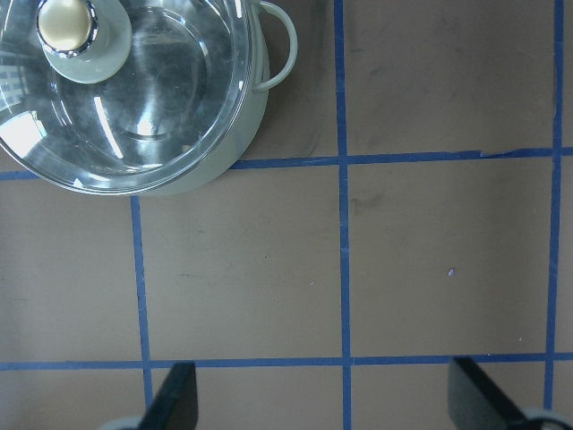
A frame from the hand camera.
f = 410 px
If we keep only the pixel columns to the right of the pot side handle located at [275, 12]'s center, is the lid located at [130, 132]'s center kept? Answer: no
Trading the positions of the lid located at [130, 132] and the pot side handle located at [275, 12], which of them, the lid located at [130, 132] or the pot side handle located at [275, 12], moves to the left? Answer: the pot side handle
